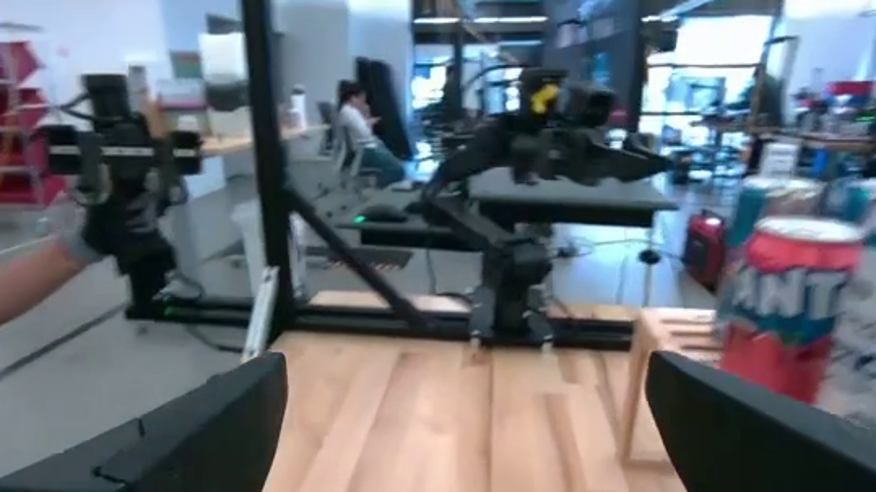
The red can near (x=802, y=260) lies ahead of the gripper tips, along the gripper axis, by 19 cm.
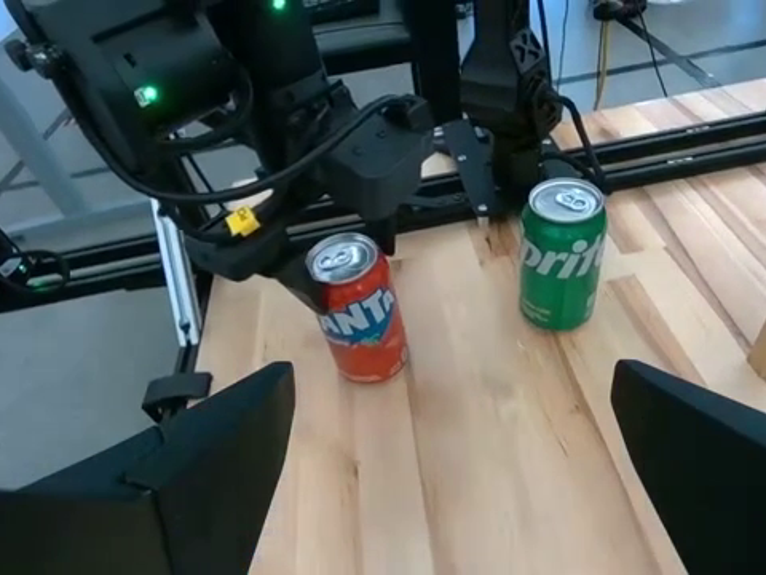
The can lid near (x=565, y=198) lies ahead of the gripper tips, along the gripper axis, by 30 cm.
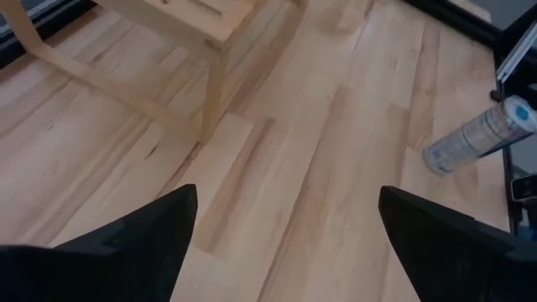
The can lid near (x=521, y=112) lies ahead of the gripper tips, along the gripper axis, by 24 cm.
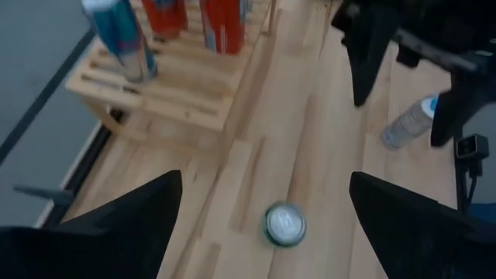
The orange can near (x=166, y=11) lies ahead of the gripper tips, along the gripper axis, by 32 cm.
